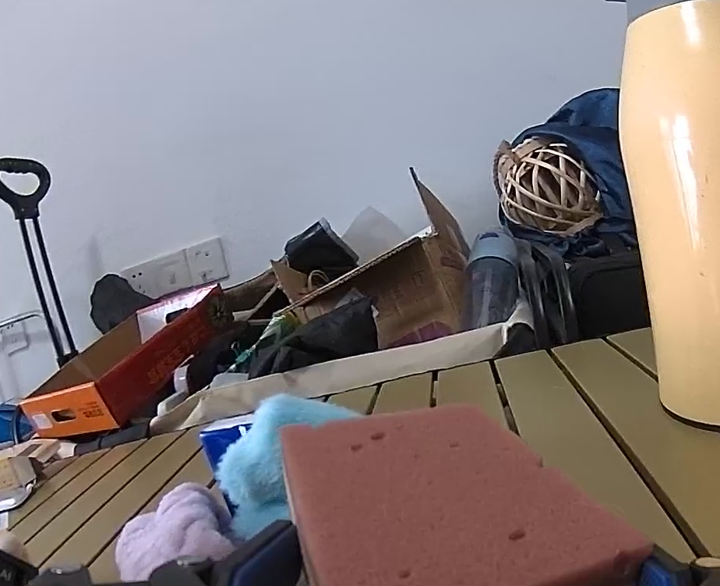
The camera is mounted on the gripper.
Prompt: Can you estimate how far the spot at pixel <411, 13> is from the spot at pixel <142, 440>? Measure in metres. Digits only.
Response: 0.96

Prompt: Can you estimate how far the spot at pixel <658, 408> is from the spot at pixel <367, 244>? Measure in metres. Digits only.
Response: 0.75

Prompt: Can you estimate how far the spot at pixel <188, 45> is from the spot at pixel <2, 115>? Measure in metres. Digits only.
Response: 0.56

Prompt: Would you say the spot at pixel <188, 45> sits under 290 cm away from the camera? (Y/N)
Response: Y.

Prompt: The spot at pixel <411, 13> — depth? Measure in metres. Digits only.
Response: 1.13

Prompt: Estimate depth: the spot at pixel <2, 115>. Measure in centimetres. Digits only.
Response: 128

